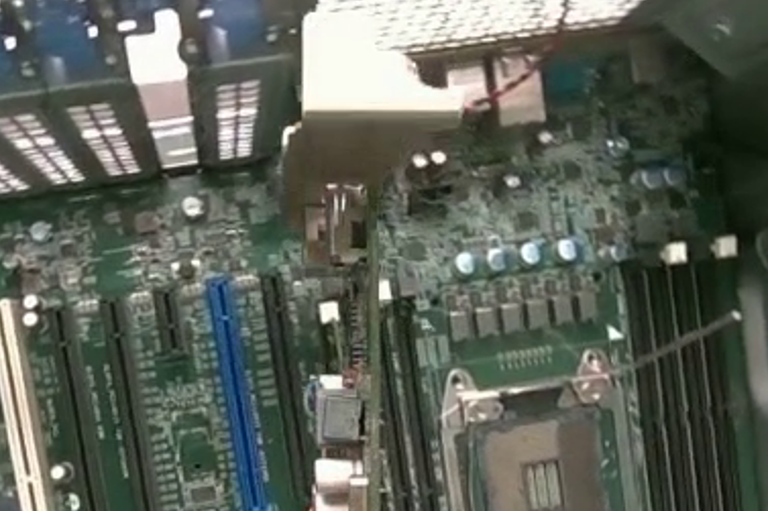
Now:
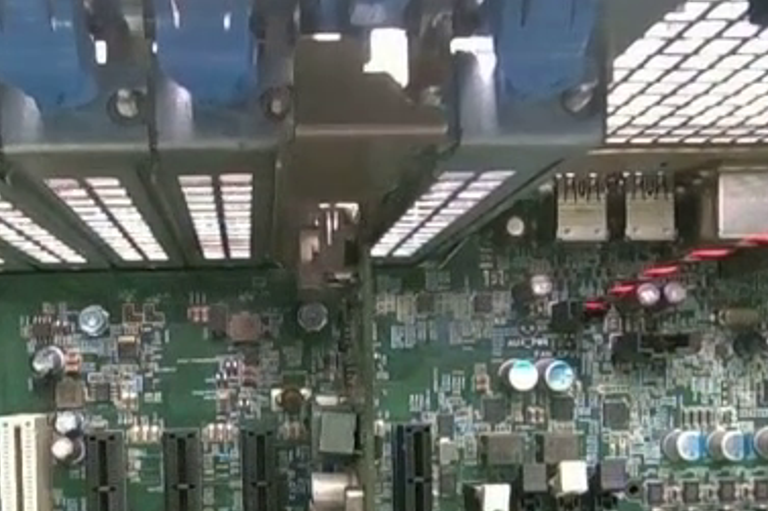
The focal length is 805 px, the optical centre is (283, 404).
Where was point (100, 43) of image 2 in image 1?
[9, 38]
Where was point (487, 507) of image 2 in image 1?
[324, 318]
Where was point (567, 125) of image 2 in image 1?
[274, 49]
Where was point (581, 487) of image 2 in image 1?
[387, 297]
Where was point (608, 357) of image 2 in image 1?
[405, 210]
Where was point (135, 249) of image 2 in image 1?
[61, 173]
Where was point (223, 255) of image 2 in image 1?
[121, 172]
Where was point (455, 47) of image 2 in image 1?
[201, 16]
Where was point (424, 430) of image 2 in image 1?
[277, 276]
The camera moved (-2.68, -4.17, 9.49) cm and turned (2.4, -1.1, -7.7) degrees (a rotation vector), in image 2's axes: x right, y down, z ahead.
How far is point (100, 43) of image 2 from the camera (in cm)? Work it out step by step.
Same point in image 1: (9, 38)
Lens distortion: small
Corrected for the turn = (9, 38) rotated by (-2.4, 1.1, 7.7) degrees = (79, 48)
Disparity in x = 79 - 100 = -21 px
Pixels from centre = 79 - 283 = -204 px
Depth = (focal length * move right - pixels from centre * move ahead) / disparity = (805 * (-2.68) - (-204) * 9.49) / (-21) = (-2157.4 - (-1935.96)) / (-21) = -221.44 / (-21) = 10.5 cm
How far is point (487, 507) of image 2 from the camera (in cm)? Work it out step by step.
Same point in image 1: (324, 318)
Lens distortion: small
Corrected for the turn = (324, 318) rotated by (-2.4, 1.1, 7.7) degrees = (348, 359)
Disparity in y = 359 - 507 = -148 px
Pixels from centre = 359 - 404 = -45 px
Depth = (focal length * move down - pixels from centre * move ahead) / disparity = (805 * (-4.17) - (-45) * 9.49) / (-148) = (-3356.85 - (-427.05)) / (-148) = -2929.8 / (-148) = 19.8 cm
